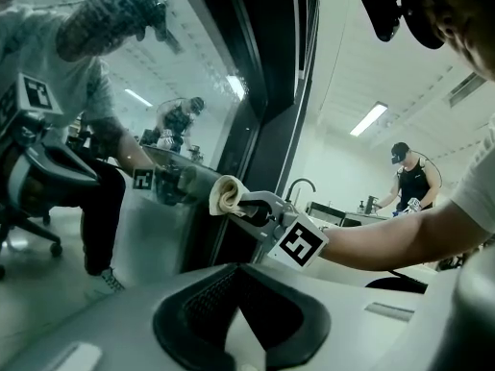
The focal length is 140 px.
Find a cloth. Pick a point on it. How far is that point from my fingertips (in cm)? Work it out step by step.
Where the fingertips would meet: at (250, 263), depth ≈ 11.0 cm
Cloth: at (228, 190), depth ≈ 27.4 cm
Ahead = object depth - fingertip depth = 27.4 - 11.0 = 16.4 cm
Right of the fingertips ≈ -3.1 cm
Down from the fingertips ≈ -6.4 cm
Total distance = sqrt(ahead^2 + right^2 + down^2) = sqrt(16.4^2 + (-3.1)^2 + (-6.4)^2) = 17.9 cm
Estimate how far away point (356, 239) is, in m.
0.24
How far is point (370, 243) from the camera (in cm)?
22.3
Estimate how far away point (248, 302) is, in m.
0.09
